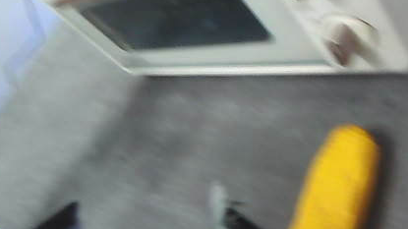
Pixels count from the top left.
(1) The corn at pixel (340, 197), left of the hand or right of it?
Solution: right
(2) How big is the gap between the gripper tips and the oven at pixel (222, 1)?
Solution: 25.2 centimeters
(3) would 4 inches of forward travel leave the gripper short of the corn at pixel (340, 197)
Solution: yes
